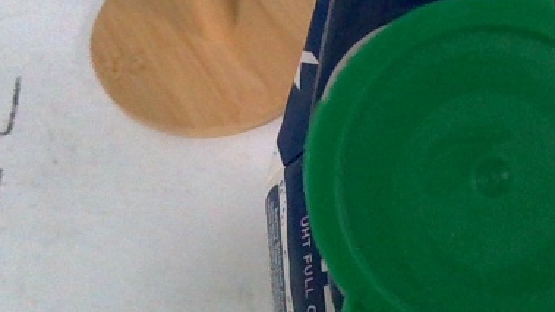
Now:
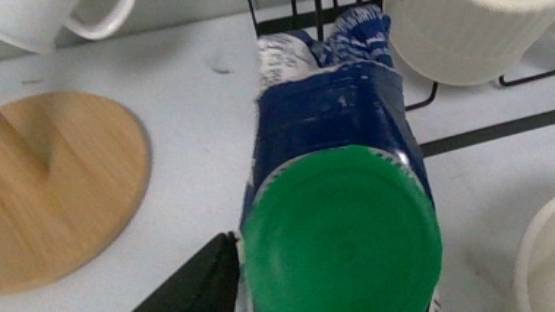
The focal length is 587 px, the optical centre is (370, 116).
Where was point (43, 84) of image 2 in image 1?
out of view
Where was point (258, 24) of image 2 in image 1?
out of view
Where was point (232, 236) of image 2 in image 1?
on the gripper
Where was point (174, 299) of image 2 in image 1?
on the gripper
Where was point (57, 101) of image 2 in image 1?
out of view
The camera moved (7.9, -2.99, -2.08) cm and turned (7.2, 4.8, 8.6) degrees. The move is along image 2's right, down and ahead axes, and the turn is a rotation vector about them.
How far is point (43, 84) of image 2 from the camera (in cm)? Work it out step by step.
Same point in image 1: out of view, so can't triangulate
Depth by eye ≈ 37.8 cm
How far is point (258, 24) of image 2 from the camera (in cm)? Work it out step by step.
Same point in image 1: out of view, so can't triangulate
Depth by eye ≈ 39.4 cm
